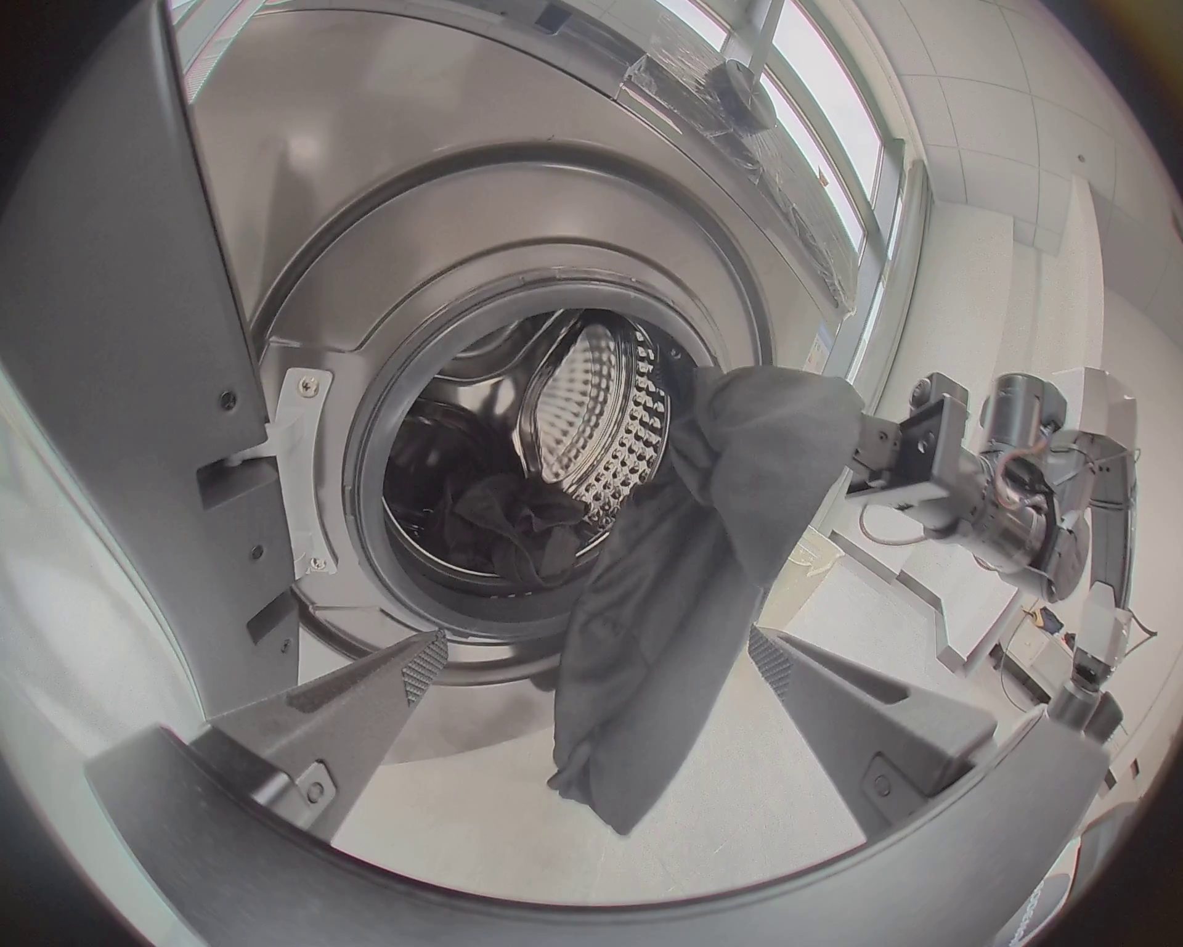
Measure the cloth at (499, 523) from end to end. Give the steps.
Real span: about 17.7 cm
Edge pixels: (438, 503), (578, 549)
Apparent span = sqrt((578 - 438)^2 + (549 - 503)^2) = 147 px
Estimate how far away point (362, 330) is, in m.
0.127
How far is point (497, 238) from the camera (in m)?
0.137
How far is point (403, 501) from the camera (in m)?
0.458
